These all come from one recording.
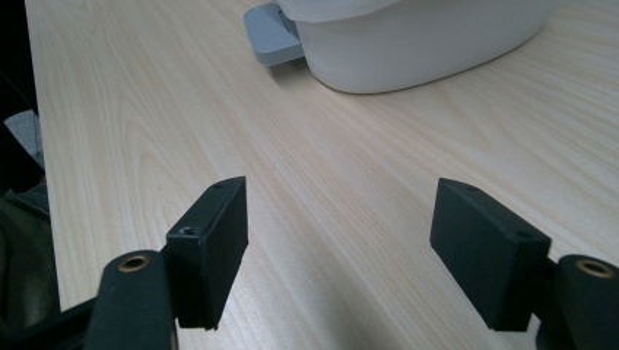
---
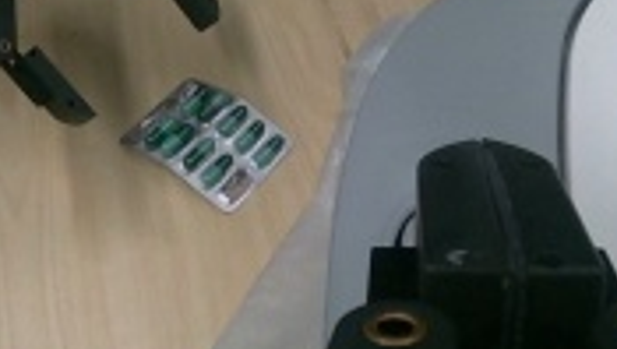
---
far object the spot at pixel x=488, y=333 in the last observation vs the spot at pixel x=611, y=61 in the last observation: the spot at pixel x=611, y=61 in the last observation
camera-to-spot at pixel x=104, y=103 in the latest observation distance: 0.45 m
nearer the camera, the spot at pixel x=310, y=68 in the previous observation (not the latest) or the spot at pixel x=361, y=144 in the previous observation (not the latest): the spot at pixel x=361, y=144 in the previous observation (not the latest)
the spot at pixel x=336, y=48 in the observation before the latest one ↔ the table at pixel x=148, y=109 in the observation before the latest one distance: 0.16 m
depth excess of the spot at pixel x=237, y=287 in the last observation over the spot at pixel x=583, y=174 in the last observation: 0.28 m
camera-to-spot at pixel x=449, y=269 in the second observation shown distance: 0.07 m
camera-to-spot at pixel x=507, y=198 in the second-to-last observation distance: 0.16 m
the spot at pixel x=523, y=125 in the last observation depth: 0.11 m
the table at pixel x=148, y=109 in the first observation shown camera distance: 0.25 m
